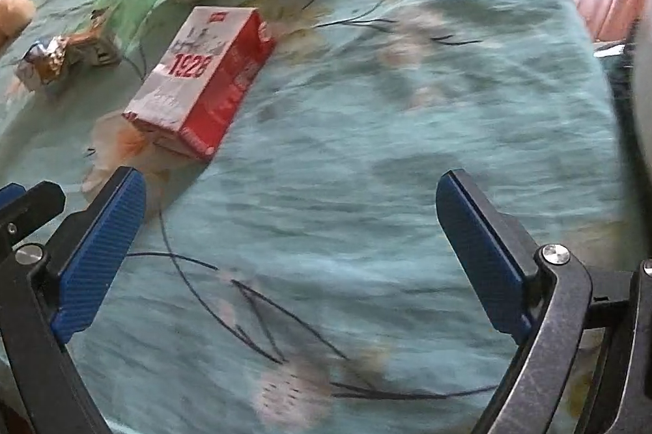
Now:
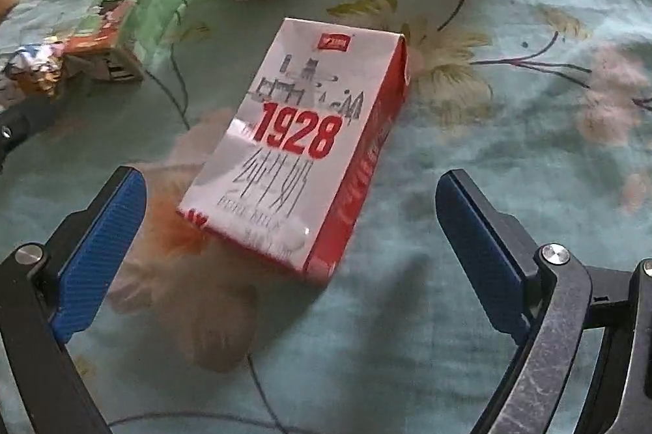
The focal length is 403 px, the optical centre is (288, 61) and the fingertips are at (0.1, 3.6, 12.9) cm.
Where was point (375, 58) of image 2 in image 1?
[237, 22]
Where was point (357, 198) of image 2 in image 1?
[229, 108]
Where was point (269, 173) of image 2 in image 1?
[172, 89]
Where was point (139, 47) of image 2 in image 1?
[118, 39]
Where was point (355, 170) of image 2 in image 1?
[223, 88]
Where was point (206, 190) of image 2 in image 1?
[139, 101]
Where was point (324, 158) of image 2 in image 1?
[199, 77]
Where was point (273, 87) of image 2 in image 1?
[182, 45]
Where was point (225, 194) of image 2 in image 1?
[148, 101]
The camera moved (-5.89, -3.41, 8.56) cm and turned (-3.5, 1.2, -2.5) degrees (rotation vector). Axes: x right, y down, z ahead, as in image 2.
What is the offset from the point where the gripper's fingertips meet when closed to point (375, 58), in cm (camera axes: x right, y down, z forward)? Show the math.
Same point in image 1: (237, 22)
Lens distortion: small
With the camera's turn undone = (237, 22) rotated by (3.5, -1.2, 2.5) degrees = (230, -6)
Disparity in x = 230 - 375 = -145 px
Pixels from centre = 230 - 288 = -58 px
Depth = (focal length × move right - pixels from centre × move ahead) / disparity = (403 × (-5.89) - (-58) × 8.56) / (-145) = (-2373.67 - (-496.48)) / (-145) = -1877.19 / (-145) = 12.9 cm
Right of the camera = (x - centre x) × depth / focal length = (375 - 288) × 12.9 / 403 = 2.8 cm
Down from the camera = (y - centre y) × depth / focal length = (58 - 61) × 12.9 / 403 = -0.1 cm
From the fingertips = (right, down, depth) - fingertips = (2.8, -0.1, 12.9) - (0.1, 3.6, 12.9) = (2.7, -3.7, 0.0) cm
Between the fingers? no
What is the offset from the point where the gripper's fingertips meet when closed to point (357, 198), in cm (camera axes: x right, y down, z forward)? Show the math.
Same point in image 1: (229, 108)
Lens distortion: small
With the camera's turn undone = (229, 108) rotated by (3.5, -1.2, 2.5) degrees = (219, 81)
Disparity in x = 219 - 357 = -138 px
Pixels from centre = 219 - 288 = -69 px
Depth = (focal length × move right - pixels from centre × move ahead) / disparity = (403 × (-5.89) - (-69) × 8.56) / (-138) = (-2373.67 - (-590.64)) / (-138) = -1783.03 / (-138) = 12.9 cm
Right of the camera ≈ 2.3 cm
Down from the camera ≈ 4.6 cm
From the fingertips = (right, down, depth) - fingertips = (2.3, 4.6, 12.9) - (0.1, 3.6, 12.9) = (2.2, 1.0, 0.0) cm
Between the fingers? maybe
